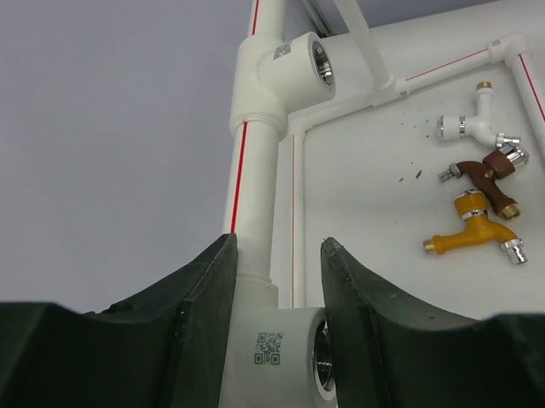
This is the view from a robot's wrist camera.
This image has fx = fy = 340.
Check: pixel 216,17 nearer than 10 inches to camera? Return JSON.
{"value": false}
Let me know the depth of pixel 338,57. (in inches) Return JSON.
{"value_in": 29.0}
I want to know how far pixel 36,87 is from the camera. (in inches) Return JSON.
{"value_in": 16.1}
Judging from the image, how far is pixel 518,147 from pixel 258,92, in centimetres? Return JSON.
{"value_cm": 41.7}
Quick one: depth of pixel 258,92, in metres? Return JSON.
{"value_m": 0.195}
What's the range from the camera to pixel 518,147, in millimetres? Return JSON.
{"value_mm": 446}
